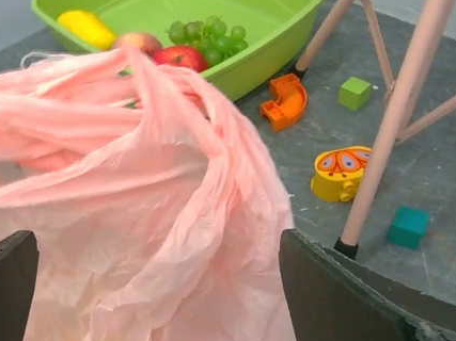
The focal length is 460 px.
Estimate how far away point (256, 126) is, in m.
0.529
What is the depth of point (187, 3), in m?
0.717
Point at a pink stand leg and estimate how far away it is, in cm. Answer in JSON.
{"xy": [406, 88], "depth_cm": 32.2}
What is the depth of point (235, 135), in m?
0.199
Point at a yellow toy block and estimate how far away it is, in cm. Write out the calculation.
Position in the image: (340, 173)
Edge pixels: (341, 148), (341, 201)
Size in the image = 201 - 148 = 53 px
Physical size ~ 5.2 cm
Depth = focal length * physical size / size in the image = 460 * 5.2 / 53 = 45.1 cm
